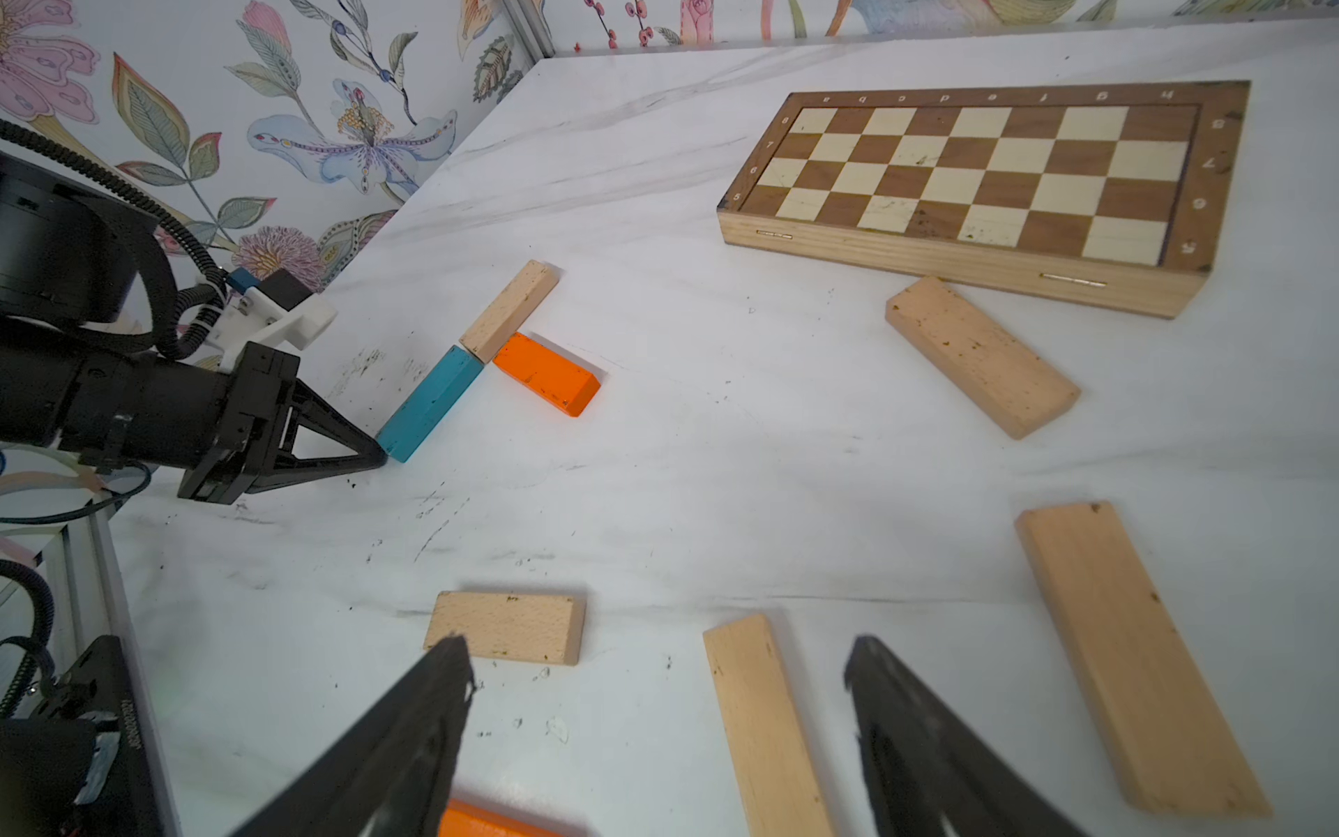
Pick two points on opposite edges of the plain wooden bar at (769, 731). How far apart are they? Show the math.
Physical size ~ 2.9 cm
Opposite edges: (729, 744), (799, 722)
Apparent size = sqrt((799 - 729)**2 + (744 - 722)**2) = 73 px
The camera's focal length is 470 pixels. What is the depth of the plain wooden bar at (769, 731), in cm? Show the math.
Depth = focal length * physical size / apparent size = 470 * 2.9 / 73 = 18.7 cm
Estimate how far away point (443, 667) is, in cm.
9.0
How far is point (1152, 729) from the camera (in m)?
0.150
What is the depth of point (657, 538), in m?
0.254
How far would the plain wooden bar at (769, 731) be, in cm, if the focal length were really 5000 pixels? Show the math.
Depth = focal length * physical size / apparent size = 5000 * 2.9 / 73 = 198.6 cm
